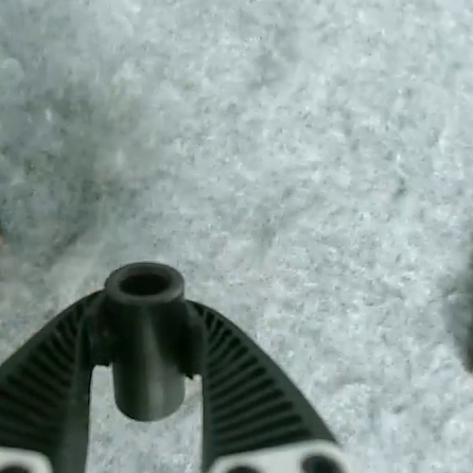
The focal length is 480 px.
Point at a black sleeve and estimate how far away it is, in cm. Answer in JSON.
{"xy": [144, 358], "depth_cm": 11.3}
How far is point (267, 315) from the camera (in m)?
0.195
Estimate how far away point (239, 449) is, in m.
0.080
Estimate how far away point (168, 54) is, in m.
0.215
